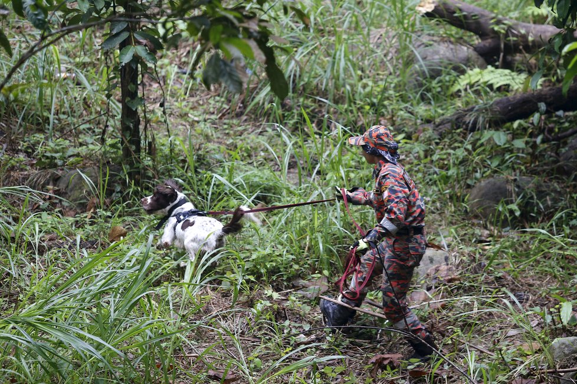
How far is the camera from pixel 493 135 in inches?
469

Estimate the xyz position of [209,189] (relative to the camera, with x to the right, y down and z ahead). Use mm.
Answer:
(-774, -26, 10875)

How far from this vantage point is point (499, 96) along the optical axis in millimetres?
14047

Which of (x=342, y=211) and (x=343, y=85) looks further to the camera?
(x=343, y=85)

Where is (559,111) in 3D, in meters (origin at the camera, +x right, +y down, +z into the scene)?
(2.98, -0.89, 12.18)

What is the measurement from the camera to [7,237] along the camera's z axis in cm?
873

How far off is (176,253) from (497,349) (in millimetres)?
2944

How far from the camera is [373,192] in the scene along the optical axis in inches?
316

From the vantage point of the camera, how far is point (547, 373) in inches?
267

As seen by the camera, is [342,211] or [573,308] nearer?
[573,308]

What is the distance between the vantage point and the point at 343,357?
6.54 metres

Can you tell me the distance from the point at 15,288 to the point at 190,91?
795cm

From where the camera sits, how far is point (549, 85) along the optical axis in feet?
47.1

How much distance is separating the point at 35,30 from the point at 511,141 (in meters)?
6.69

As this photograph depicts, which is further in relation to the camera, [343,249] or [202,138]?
[202,138]

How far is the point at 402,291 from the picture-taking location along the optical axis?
7941mm

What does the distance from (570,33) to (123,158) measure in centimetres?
495

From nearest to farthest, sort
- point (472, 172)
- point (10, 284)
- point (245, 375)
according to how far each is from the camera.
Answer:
point (245, 375)
point (10, 284)
point (472, 172)

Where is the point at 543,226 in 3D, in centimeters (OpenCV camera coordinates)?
(250, 34, 1088)

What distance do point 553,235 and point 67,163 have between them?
16.2 feet

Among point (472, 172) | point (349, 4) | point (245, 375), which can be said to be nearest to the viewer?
point (245, 375)

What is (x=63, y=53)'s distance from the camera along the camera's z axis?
14.4m

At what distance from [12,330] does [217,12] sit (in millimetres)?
3346
